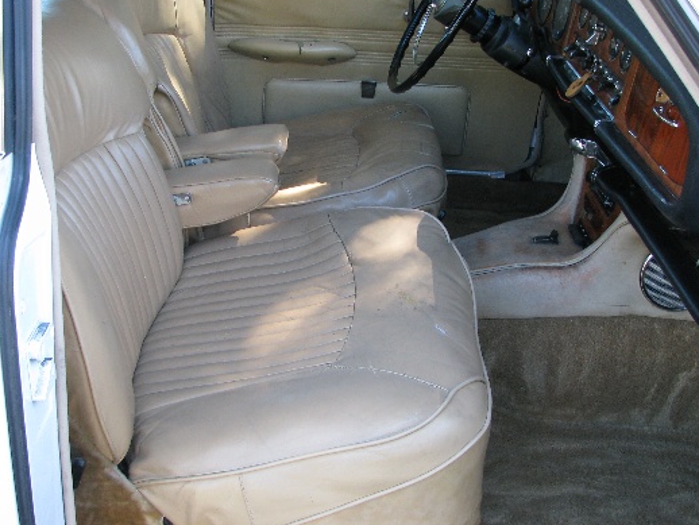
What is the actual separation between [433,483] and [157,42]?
1314mm

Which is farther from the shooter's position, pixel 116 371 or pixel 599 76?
pixel 599 76

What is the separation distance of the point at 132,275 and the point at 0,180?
623 mm

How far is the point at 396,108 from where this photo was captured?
2.70 m

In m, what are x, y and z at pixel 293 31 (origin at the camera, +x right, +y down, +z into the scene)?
(-0.18, -0.74, 2.78)

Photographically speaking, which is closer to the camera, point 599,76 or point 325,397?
point 325,397

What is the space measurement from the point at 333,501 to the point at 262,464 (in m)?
0.12

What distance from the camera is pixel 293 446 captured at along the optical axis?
1248 millimetres

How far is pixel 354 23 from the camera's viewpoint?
2.76 meters

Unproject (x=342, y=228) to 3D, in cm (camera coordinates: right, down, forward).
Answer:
(-2, -7, 187)

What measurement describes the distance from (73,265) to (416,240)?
0.80m

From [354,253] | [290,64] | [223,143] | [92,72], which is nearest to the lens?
[92,72]

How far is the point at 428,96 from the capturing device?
2827 mm

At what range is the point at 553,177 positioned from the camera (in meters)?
2.88

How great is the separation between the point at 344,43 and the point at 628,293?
1.29 m

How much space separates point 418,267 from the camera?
1673 millimetres

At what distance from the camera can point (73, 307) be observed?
3.70 feet

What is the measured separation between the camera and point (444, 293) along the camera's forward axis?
1608 millimetres

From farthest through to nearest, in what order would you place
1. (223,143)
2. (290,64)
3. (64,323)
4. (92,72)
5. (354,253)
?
1. (290,64)
2. (223,143)
3. (354,253)
4. (92,72)
5. (64,323)

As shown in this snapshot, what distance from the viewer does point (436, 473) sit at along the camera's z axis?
1300 mm

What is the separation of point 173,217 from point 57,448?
0.85 meters

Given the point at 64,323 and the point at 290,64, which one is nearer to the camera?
the point at 64,323

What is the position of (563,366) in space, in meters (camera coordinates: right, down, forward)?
(0.51, 0.25, 2.07)
